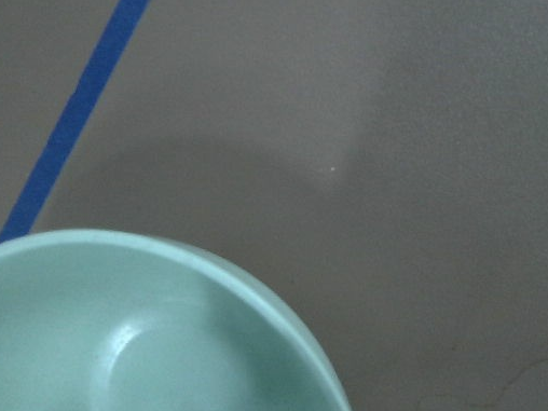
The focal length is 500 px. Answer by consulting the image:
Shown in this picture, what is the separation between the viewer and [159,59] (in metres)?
0.171

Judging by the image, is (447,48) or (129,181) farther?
(129,181)

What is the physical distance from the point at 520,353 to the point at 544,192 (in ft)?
0.168

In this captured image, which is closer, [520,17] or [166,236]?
[520,17]

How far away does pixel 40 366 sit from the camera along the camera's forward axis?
0.172 metres

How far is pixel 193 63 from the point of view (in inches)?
6.63

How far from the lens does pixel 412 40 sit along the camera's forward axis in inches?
6.04

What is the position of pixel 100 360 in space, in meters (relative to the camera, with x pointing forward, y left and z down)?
(0.179, 0.061, 0.054)

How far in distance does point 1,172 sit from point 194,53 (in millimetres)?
84

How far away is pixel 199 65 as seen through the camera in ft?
0.551

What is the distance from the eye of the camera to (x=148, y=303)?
0.564ft

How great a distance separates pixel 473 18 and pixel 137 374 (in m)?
0.163

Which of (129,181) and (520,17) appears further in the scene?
(129,181)

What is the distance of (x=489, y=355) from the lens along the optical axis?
157 mm

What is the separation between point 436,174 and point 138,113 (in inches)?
4.02

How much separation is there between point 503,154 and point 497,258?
0.107 feet

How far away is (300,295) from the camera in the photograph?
16.7 cm

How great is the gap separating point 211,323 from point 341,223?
5.5 cm

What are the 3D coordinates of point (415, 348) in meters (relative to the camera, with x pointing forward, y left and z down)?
(0.161, -0.046, 0.047)

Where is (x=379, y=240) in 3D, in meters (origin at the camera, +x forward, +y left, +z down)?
(0.161, -0.034, 0.011)

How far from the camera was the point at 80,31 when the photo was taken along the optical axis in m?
0.176
